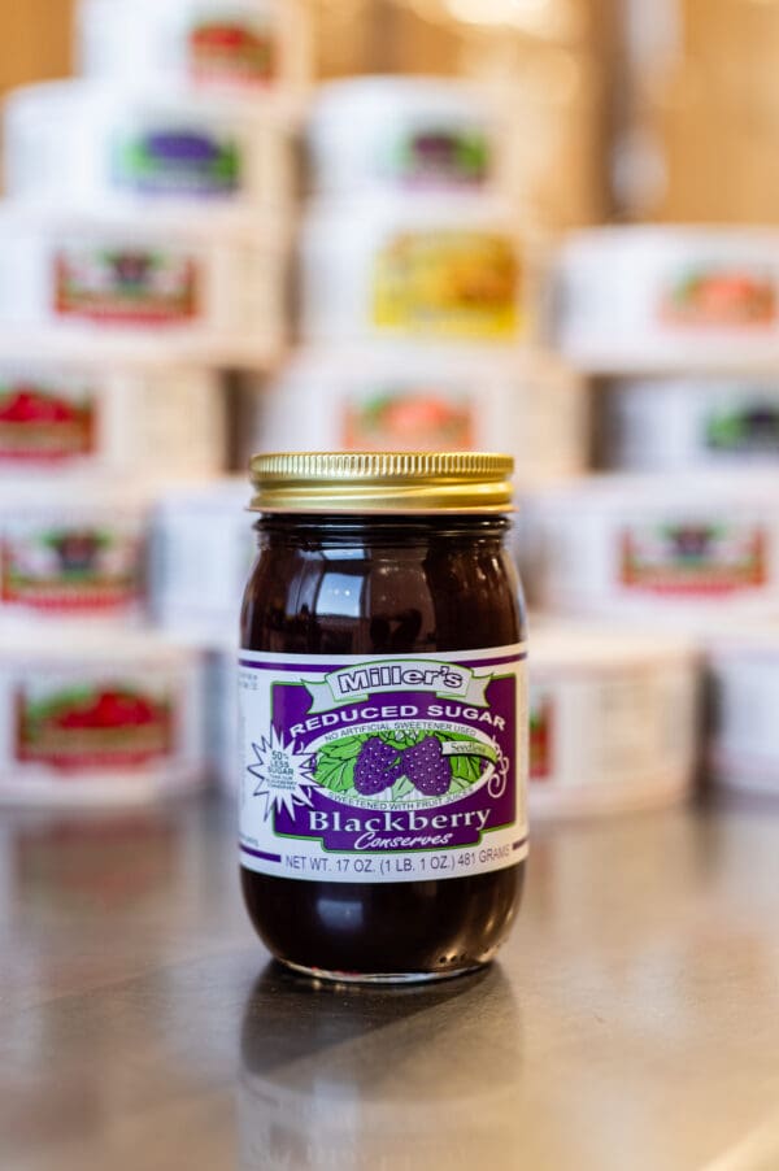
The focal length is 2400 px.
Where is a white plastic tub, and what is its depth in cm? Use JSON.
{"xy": [425, 405], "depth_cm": 103.5}
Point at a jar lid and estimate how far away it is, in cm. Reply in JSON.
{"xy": [382, 483], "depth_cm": 62.9}
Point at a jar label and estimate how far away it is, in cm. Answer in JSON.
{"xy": [382, 765], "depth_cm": 63.0}
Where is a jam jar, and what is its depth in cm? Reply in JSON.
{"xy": [383, 713], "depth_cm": 63.0}
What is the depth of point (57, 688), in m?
0.927
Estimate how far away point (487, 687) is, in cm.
64.5
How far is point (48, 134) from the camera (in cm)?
104.7
